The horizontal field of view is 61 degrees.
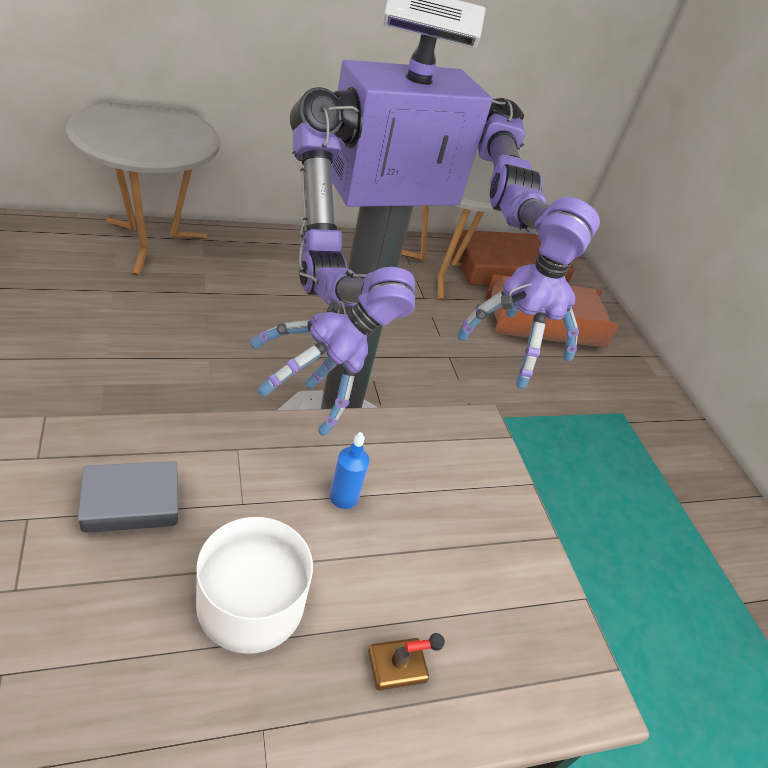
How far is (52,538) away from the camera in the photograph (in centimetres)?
125.0

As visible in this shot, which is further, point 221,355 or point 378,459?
point 221,355

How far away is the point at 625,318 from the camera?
12.057 feet

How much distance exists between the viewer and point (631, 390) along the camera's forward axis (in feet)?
10.556

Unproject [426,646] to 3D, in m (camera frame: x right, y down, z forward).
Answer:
(0.075, 0.462, 1.155)

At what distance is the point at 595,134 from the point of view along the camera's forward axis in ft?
12.147

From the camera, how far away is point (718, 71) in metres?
3.065

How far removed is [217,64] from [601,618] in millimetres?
2822

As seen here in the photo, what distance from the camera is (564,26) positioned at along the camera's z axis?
323.3 cm

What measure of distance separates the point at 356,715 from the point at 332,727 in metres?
0.046

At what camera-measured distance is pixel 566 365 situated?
325.7cm

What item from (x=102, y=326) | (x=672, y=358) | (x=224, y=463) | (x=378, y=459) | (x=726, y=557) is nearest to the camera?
(x=224, y=463)

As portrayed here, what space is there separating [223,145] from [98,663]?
2749 mm

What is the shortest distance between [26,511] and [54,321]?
5.629 ft

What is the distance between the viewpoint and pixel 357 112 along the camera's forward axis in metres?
1.544

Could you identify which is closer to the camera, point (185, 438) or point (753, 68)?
point (185, 438)

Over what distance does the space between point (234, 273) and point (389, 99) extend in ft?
6.161

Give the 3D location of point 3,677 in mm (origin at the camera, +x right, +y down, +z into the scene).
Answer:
(-616, 475, 1064)

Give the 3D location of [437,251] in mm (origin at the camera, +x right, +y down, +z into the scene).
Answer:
(308, -763, 3785)

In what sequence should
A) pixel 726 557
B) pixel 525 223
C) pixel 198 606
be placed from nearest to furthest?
pixel 198 606, pixel 525 223, pixel 726 557

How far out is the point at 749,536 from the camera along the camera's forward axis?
2681 millimetres

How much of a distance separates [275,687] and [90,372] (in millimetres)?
1849
